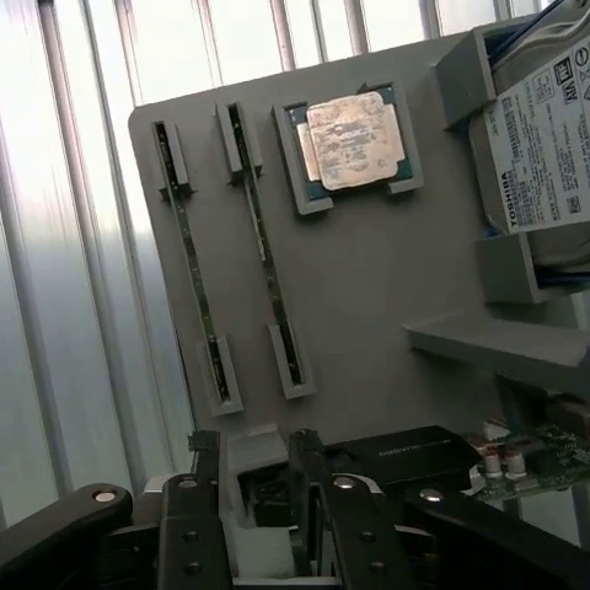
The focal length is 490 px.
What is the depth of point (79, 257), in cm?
25.5
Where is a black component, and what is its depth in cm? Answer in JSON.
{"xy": [407, 452], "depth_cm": 20.1}
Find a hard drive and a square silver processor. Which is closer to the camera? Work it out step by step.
Hard drive: pixel (561, 134), depth ~ 18.3 cm
Square silver processor: pixel (353, 141), depth ~ 23.5 cm
Comparison: 18.3 < 23.5
Closer to the camera: hard drive
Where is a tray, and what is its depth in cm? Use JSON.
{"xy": [376, 284], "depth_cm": 25.0}
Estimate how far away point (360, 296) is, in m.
0.25
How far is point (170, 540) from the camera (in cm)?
8.3
